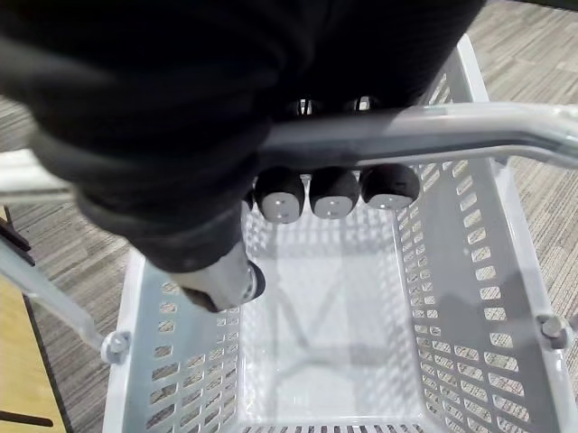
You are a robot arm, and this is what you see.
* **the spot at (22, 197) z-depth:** 81 millimetres
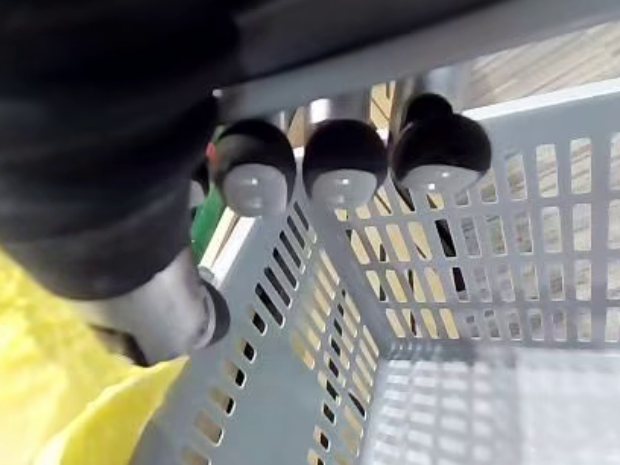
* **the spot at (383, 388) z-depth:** 354 millimetres
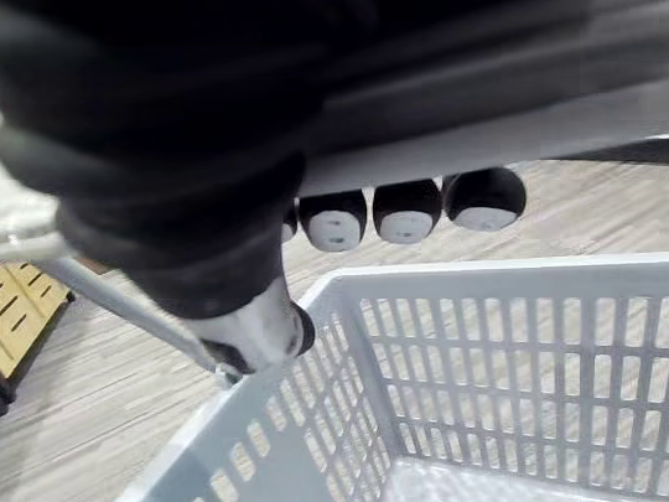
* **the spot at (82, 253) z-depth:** 63 millimetres
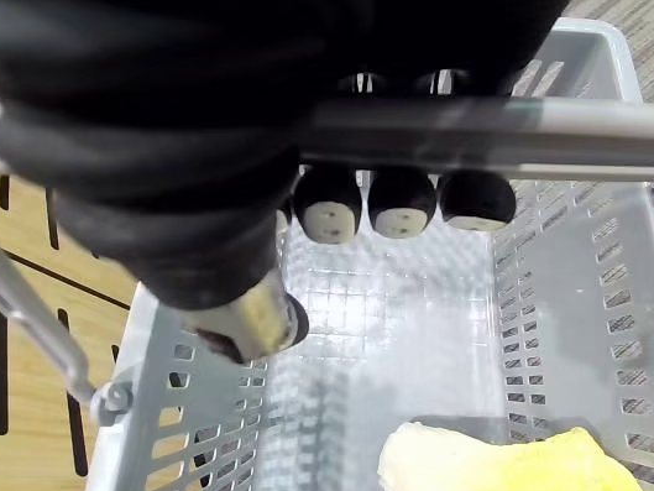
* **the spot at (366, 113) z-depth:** 77 millimetres
